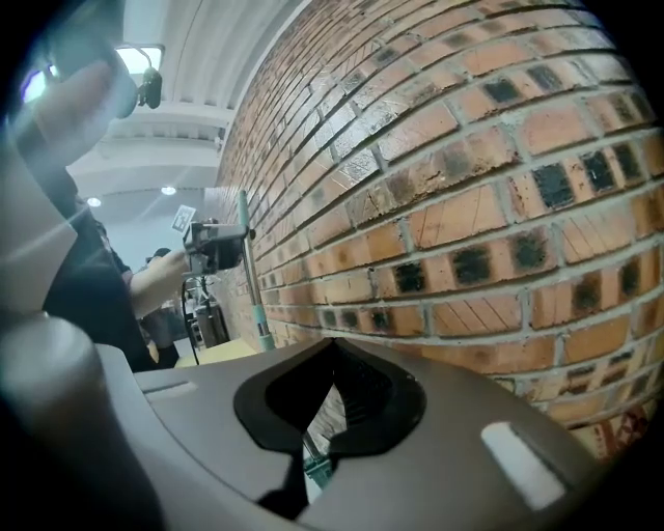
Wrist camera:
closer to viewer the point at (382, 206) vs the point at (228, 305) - the point at (382, 206)
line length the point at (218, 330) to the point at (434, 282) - 118 inches
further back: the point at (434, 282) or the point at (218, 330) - the point at (218, 330)
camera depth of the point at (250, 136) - 22 inches
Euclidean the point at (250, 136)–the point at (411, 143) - 30 inches
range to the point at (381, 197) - 8 inches
